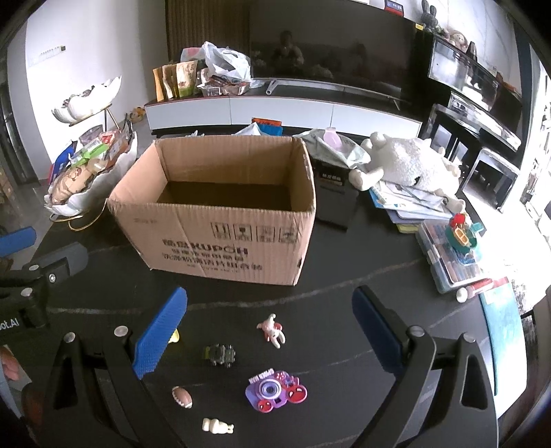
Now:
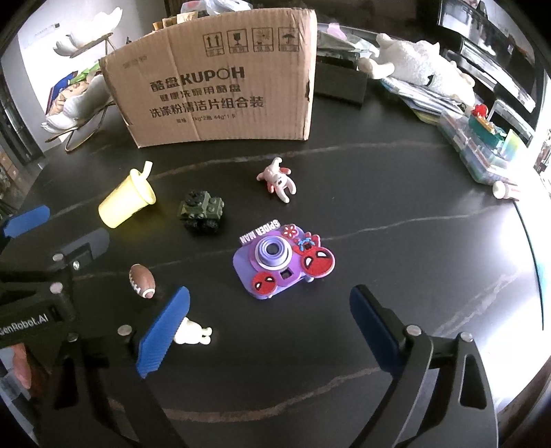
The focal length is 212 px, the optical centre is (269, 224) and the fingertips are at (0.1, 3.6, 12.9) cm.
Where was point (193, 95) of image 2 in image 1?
[202, 256]
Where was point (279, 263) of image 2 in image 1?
[273, 396]
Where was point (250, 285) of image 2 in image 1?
[256, 406]
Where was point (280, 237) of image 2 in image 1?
[274, 380]
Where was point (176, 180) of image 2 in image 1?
[191, 317]
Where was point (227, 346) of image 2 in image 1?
[243, 435]
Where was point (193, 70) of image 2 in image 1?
[202, 242]
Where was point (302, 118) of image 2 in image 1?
[293, 276]
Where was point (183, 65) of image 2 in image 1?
[192, 237]
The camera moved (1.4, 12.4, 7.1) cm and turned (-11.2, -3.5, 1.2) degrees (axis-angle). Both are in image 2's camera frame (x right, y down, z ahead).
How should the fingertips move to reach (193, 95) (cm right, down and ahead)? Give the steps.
Same point in image 1: (202, 256)
Lens distortion: too large to triangulate
Depth ≈ 18.0 cm
Right of the camera ≈ -7.9 cm
Down from the camera ≈ -13.3 cm
From the fingertips = (right, down, depth) - fingertips = (-7.9, -13.3, 18.0) - (0.1, 3.6, 12.9) = (-8.0, -16.9, 5.1) cm
Between the fingers? no
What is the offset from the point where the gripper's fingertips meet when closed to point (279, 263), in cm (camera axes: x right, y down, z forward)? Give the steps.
Same point in image 1: (273, 396)
Lens distortion: too large to triangulate
Depth ≈ 13.5 cm
Right of the camera = (x - centre x) * depth / focal length = (279 - 269) * 13.5 / 212 = 0.6 cm
Down from the camera = (y - centre y) * depth / focal length = (263 - 224) * 13.5 / 212 = 2.5 cm
From the fingertips = (right, down, depth) - fingertips = (0.6, 2.5, 13.5) - (0.1, 3.6, 12.9) = (0.5, -1.1, 0.6) cm
Between the fingers? maybe
